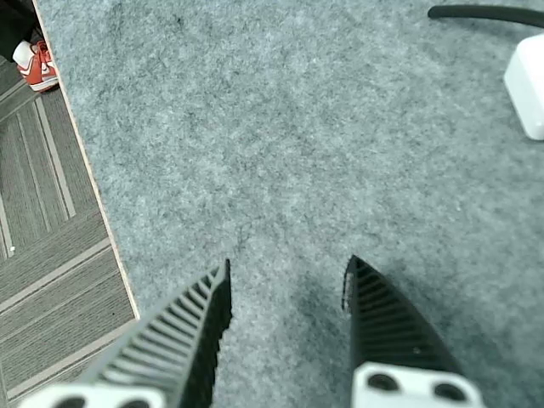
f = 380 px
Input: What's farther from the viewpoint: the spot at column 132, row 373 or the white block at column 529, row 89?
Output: The white block at column 529, row 89.
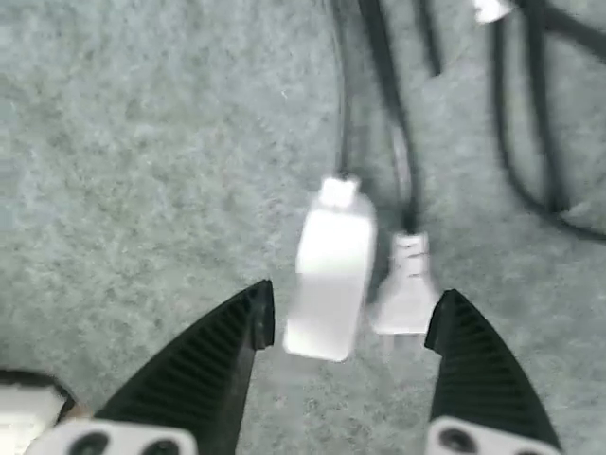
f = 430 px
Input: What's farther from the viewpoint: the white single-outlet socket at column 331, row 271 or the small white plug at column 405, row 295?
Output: The small white plug.
